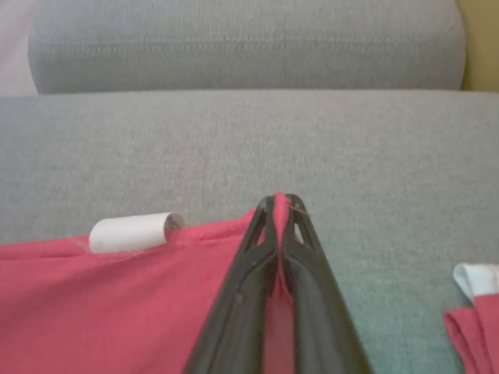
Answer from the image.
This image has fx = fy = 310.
The length of the white tag at (133, 232) is what in mm?
Answer: 43
Distance between the red garment at (40, 309) and the white tag at (133, 232) please
(Unit: mm)
Answer: 50
i need the depth for the red garment at (40, 309)
(Unit: mm)
Answer: 131
